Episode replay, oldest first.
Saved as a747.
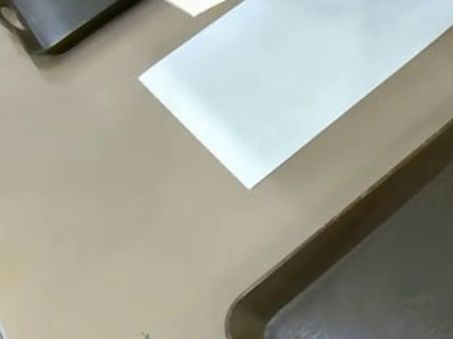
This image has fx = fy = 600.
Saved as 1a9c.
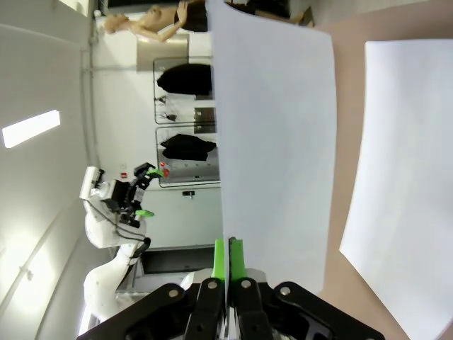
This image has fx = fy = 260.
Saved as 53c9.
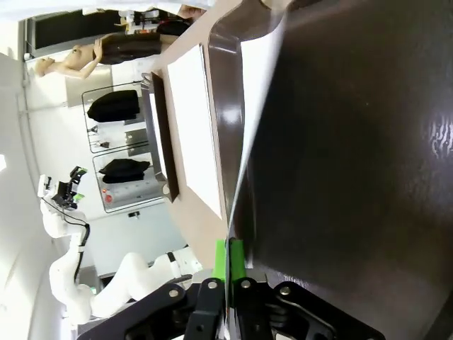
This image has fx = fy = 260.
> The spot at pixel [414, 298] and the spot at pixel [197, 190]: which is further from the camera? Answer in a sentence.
Of the spot at pixel [414, 298] and the spot at pixel [197, 190], the more distant from the viewpoint is the spot at pixel [197, 190].
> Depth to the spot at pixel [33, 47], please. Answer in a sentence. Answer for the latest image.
The distance between the lens and the spot at pixel [33, 47] is 315.0 centimeters.
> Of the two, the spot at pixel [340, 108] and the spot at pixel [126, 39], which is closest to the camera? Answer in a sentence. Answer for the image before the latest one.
Of the spot at pixel [340, 108] and the spot at pixel [126, 39], the shallower in depth is the spot at pixel [340, 108].
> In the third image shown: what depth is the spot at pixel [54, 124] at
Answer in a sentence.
Measured from the camera, the spot at pixel [54, 124] is 345.5 centimeters away.
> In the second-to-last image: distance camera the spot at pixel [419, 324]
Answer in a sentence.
The spot at pixel [419, 324] lies at roughly 18.2 centimeters from the camera.
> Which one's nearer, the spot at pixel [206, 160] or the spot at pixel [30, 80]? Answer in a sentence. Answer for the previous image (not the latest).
Between the spot at pixel [206, 160] and the spot at pixel [30, 80], the one that comes first in depth is the spot at pixel [30, 80].
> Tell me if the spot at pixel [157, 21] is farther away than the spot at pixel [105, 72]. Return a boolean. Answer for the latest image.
false
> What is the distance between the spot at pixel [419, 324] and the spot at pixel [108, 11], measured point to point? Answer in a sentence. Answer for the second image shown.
The spot at pixel [419, 324] and the spot at pixel [108, 11] are 498.6 centimeters apart.
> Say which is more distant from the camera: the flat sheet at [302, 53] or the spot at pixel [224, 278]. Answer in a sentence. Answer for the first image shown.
Of the two, the flat sheet at [302, 53] and the spot at pixel [224, 278], the farther is the flat sheet at [302, 53].
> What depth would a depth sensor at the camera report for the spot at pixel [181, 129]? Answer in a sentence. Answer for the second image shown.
The distance between the lens and the spot at pixel [181, 129] is 398.1 centimeters.
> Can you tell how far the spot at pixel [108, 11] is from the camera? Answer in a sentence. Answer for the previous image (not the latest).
The camera sees the spot at pixel [108, 11] at a depth of 344.0 centimeters.
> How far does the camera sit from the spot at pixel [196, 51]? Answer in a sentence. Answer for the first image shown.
The camera is separated from the spot at pixel [196, 51] by 64.2 centimeters.
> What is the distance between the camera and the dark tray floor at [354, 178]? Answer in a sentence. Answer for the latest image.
In camera coordinates, the dark tray floor at [354, 178] has a depth of 15.7 centimeters.
